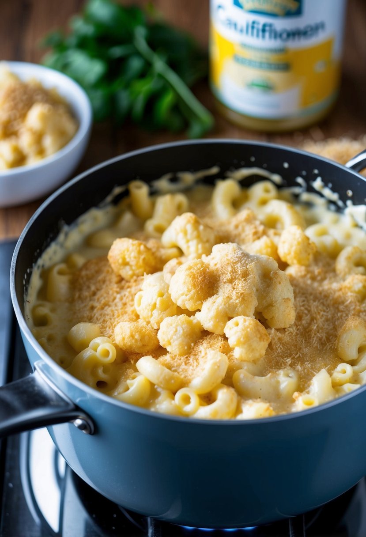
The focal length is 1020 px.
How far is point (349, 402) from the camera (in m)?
0.466
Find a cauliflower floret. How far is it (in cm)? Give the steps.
Location: (233, 288)
Edges: (170, 281), (292, 295)
Span in the image = sqrt((292 - 170)**2 + (295 - 281)**2) = 123 px
Actual span ~ 6.5 cm
Distance from the camera = focal length * actual span / span in the image = 1020 * 6.5 / 123 = 53.9 cm
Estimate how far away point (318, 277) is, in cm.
59.2
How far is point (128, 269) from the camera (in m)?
0.588
